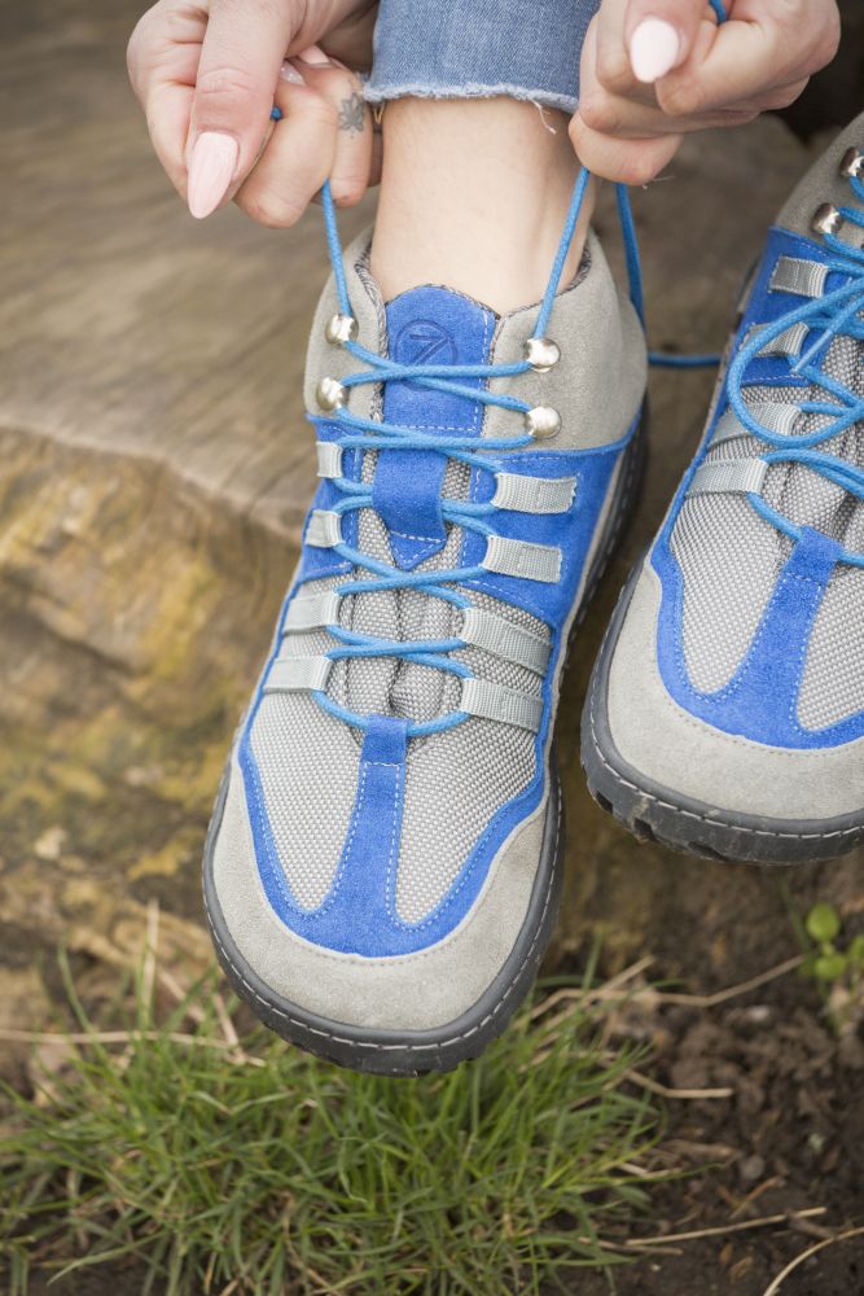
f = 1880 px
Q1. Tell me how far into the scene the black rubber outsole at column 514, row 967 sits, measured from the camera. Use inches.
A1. 20.4 in from the camera.

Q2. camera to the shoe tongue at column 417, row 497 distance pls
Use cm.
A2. Roughly 53.6 cm from the viewpoint.

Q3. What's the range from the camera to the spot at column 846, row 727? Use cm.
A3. Roughly 51.2 cm from the viewpoint.

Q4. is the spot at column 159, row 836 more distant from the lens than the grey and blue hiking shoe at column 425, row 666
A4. Yes.

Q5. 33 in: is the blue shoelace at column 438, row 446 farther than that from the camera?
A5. No.

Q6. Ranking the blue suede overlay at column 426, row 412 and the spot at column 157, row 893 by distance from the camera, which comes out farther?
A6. Looks like the spot at column 157, row 893.

